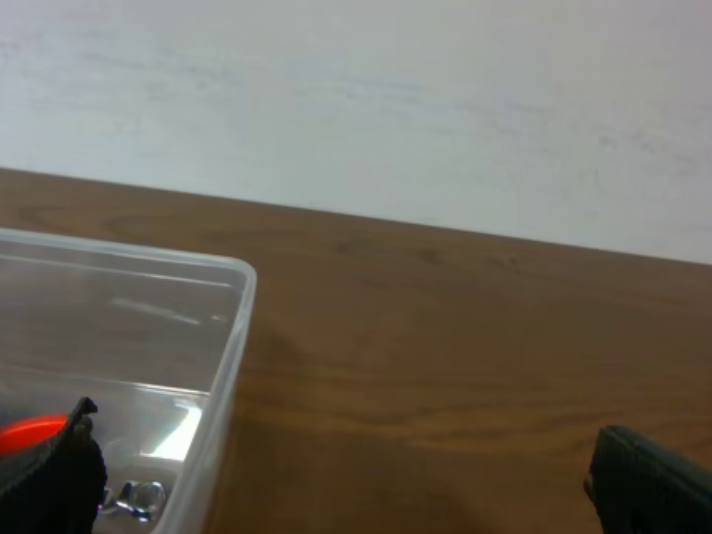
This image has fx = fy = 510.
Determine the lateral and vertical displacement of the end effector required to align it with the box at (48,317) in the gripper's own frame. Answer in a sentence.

The in-plane displacement from the gripper axis to the box at (48,317) amounts to 18.1 centimeters left and 7.8 centimeters down.

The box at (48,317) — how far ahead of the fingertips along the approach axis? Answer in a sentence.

Only counting the approach direction, the box at (48,317) is forward of the fingertip plane by 20.1 centimeters.

